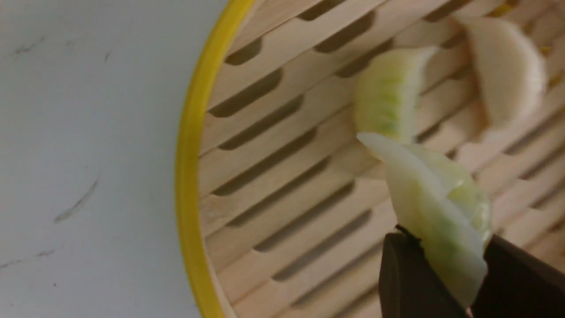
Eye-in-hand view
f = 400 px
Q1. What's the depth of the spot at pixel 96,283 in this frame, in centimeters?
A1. Roughly 17.7 centimeters.

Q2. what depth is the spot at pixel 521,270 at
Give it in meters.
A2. Roughly 0.093 meters.

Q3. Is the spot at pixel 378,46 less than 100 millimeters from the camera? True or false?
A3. False.

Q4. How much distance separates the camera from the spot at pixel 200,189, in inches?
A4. Roughly 6.3 inches.

